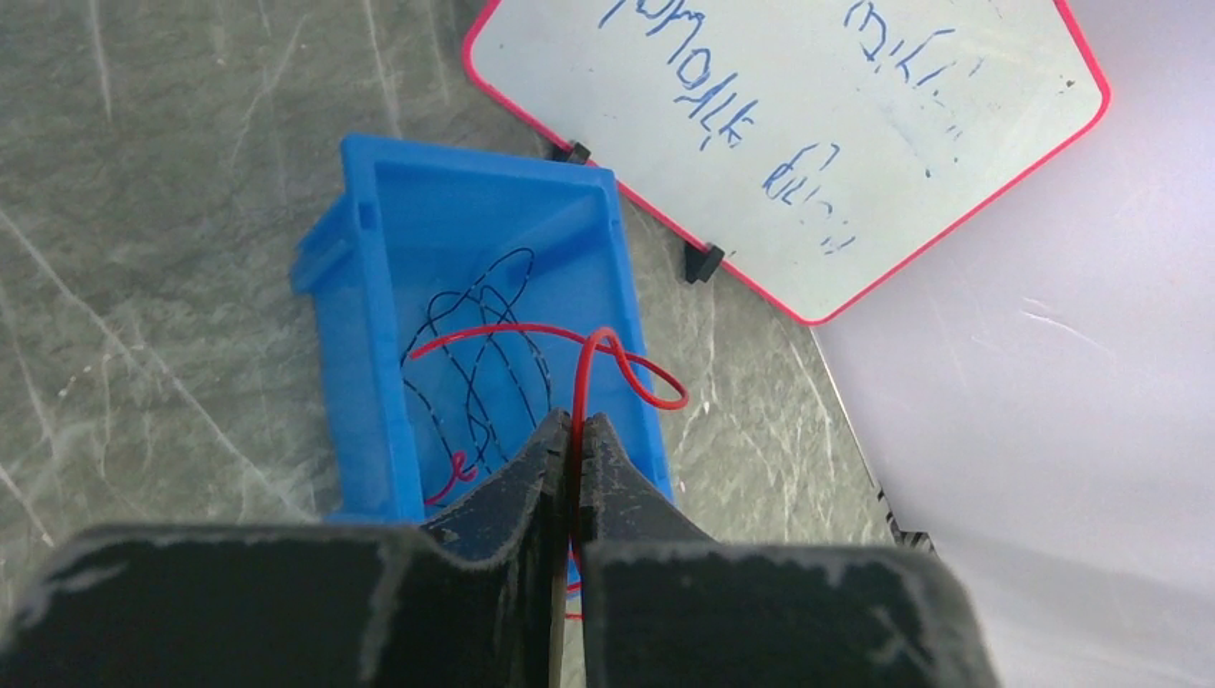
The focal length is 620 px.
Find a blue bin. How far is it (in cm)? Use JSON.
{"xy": [466, 237], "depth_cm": 37.3}
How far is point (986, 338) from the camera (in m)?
0.611
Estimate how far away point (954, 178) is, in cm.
51.2
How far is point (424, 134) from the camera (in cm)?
40.9
